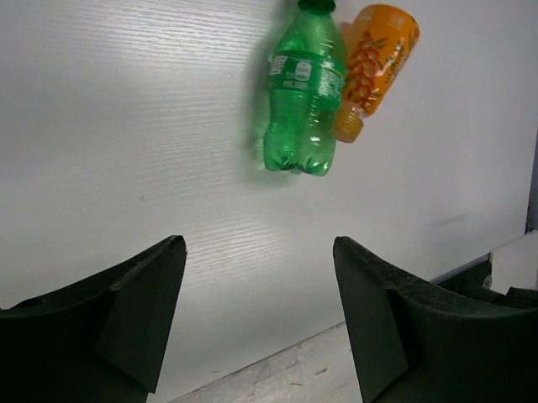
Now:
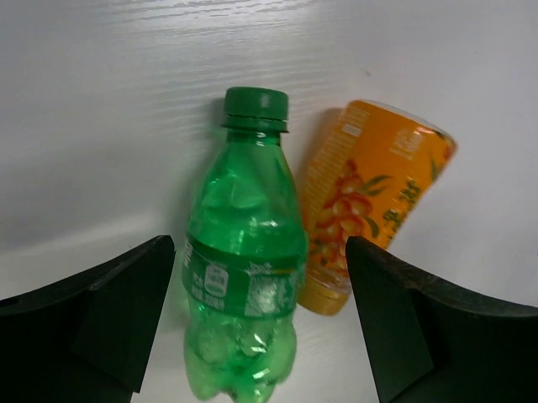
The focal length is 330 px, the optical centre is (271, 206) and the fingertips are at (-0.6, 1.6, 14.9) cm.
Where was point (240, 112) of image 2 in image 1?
out of view
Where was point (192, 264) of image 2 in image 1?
[286, 67]
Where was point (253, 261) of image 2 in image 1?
[325, 59]
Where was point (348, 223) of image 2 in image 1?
[366, 64]
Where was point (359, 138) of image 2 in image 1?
[370, 20]
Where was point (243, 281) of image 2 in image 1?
[319, 71]
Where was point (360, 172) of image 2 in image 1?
[372, 36]
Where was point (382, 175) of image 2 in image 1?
[384, 37]
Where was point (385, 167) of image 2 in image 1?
[385, 33]
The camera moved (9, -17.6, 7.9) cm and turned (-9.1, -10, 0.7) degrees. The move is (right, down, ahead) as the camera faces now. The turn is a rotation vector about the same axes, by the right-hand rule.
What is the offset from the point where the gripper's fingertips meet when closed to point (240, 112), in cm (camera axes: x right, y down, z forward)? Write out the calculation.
Match in image 1: out of view, so can't triangulate
Estimated depth ~ 14.6 cm
Right of the camera = (x - centre x) * depth / focal length = (240 - 271) * 14.6 / 330 = -1.4 cm
Down from the camera = (y - centre y) * depth / focal length = (112 - 206) * 14.6 / 330 = -4.2 cm
From the fingertips = (right, down, depth) - fingertips = (-1.4, -4.2, 14.6) - (-0.6, 1.6, 14.9) = (-0.8, -5.8, -0.3) cm
Is that point where the fingertips would close? no
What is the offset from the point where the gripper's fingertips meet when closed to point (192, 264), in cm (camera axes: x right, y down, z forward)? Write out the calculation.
Match in image 1: (286, 67)
Lens distortion: small
With the camera's turn undone = (286, 67) rotated by (9.1, 10, -0.7) degrees = (347, -5)
Shift in y = -5 - 264 = -269 px
Pixels from centre = -5 - 206 = -211 px
Depth = (focal length * move down - pixels from centre * move ahead) / shift = (330 * (-17.6) - (-211) * 7.9) / (-269) = (-5808 - (-1666.9)) / (-269) = -4141.1 / (-269) = 15.4 cm
Right of the camera = (x - centre x) * depth / focal length = (192 - 271) * 15.4 / 330 = -3.7 cm
Down from the camera = (y - centre y) * depth / focal length = (264 - 206) * 15.4 / 330 = 2.7 cm
From the fingertips = (right, down, depth) - fingertips = (-3.7, 2.7, 15.4) - (-0.6, 1.6, 14.9) = (-3.1, 1.1, 0.5) cm
Is that point where the fingertips would close? maybe
